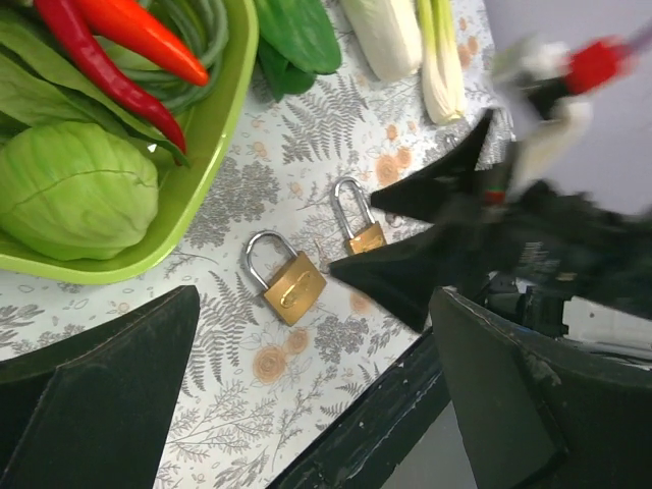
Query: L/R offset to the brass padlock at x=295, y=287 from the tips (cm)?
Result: 2.3 cm left.
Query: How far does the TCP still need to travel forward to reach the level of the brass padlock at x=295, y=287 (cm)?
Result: ~15.7 cm.
